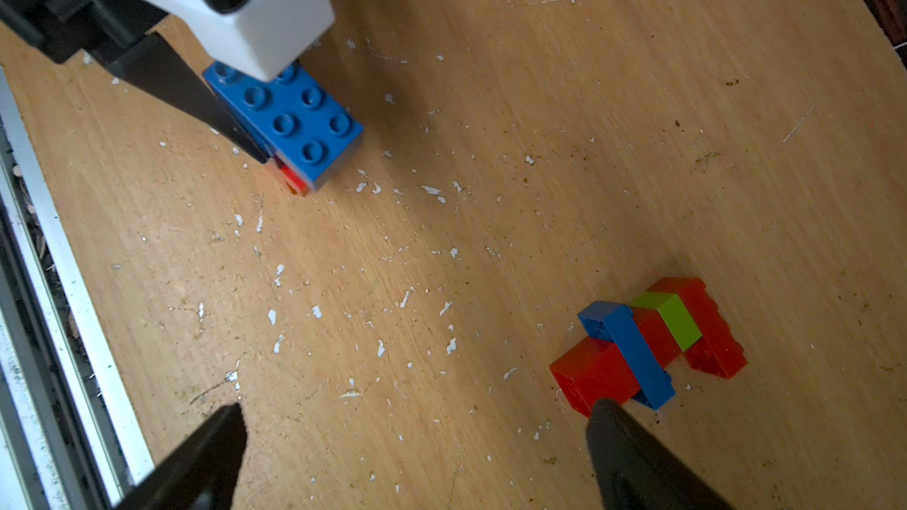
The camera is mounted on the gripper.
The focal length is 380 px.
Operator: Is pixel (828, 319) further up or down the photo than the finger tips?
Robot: Up.
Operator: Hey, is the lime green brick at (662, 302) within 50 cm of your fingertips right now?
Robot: yep
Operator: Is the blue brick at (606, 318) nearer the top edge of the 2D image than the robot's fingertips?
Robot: Yep.
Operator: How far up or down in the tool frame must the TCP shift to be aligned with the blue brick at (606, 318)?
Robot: Down by 8.7 cm.
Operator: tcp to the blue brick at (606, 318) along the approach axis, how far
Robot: Approx. 13.4 cm.
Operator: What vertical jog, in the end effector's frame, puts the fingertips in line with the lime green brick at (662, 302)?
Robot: Down by 8.4 cm.
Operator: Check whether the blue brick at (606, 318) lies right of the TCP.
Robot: yep
